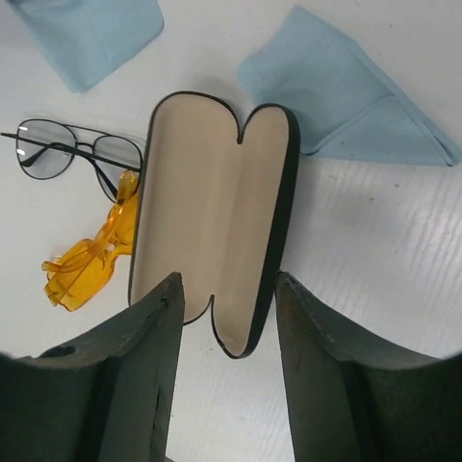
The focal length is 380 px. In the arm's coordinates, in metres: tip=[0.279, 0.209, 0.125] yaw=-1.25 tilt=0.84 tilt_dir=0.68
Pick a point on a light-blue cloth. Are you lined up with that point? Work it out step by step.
Light-blue cloth: pixel (354, 115)
Going straight down, the gripper lands at: (277, 253)
Gap right in the image ≈ 0.038 m
Gap up in the image ≈ 0.081 m
Image right, in the arm's axes = (cos(yaw), sin(yaw)) = (cos(-1.25), sin(-1.25)) = (0.315, -0.949)
Image up, in the arm's axes = (-sin(yaw), cos(yaw)) = (0.949, 0.315)
Move = gap right · image right + gap up · image up = 0.038 · (0.315, -0.949) + 0.081 · (0.949, 0.315) = (0.089, -0.011) m
New position = tip + move = (0.279, 0.209) + (0.089, -0.011) = (0.368, 0.198) m
Distance to move = √(0.089² + (-0.011)²) = 0.090 m
Lined up (within 0.02 m)? 0.090 ≥ 0.02, so no
